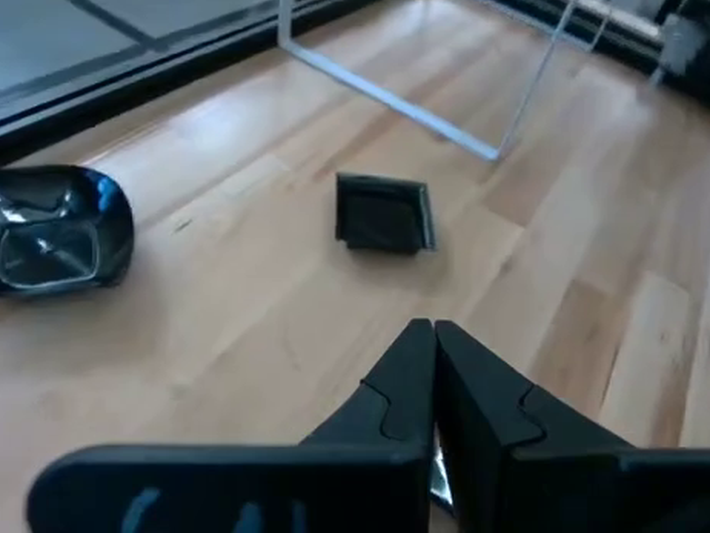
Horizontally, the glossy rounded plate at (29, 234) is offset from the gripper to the left.
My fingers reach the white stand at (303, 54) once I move 92 mm left, 77 mm up and 385 mm forward.
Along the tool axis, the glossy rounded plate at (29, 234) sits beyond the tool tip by 139 mm.
